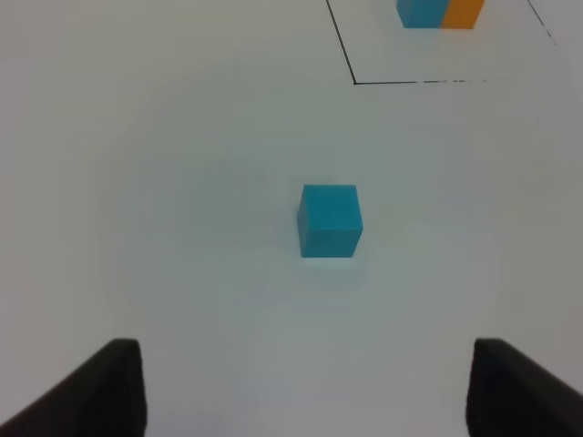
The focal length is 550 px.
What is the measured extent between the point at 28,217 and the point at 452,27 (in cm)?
45.0

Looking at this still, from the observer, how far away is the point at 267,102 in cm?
49.2

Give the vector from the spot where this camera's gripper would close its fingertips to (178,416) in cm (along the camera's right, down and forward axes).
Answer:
(-2.5, 0.6, -2.0)

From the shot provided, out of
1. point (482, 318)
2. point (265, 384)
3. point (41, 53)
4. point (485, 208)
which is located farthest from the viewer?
point (41, 53)

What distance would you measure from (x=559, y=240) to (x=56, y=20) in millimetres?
485

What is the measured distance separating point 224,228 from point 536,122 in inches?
12.32

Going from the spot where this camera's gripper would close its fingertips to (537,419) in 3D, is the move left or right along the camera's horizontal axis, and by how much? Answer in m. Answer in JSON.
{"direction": "right", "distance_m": 0.036}

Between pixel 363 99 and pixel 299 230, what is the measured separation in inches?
6.49

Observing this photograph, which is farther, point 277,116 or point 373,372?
point 277,116

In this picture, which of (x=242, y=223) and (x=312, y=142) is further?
(x=312, y=142)

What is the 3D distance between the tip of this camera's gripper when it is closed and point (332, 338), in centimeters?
24.7

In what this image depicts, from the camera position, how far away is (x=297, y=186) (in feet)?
1.44

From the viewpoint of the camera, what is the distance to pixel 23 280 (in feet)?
1.18

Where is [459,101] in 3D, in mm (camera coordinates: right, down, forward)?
(153, -113, 522)

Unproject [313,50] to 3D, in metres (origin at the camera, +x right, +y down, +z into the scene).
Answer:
(0.017, -0.167, 0.541)

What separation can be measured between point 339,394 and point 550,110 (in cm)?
35.5

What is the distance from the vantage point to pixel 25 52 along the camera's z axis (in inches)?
19.36

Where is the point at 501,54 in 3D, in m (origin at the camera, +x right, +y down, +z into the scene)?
(0.210, -0.172, 0.571)

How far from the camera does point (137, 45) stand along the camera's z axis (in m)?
0.51

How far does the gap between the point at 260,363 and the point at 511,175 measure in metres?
0.27

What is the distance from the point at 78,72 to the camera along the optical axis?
1.591 ft

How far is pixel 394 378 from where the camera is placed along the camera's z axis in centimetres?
35.4

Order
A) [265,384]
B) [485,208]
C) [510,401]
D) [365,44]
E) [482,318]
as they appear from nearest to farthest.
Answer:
[510,401], [265,384], [482,318], [485,208], [365,44]

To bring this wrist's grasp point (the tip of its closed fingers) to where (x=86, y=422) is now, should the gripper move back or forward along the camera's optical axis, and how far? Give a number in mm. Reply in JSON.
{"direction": "back", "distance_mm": 38}

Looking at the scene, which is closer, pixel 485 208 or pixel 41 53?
pixel 485 208

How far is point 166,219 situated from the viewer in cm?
40.5

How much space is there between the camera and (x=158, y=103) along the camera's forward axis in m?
0.47
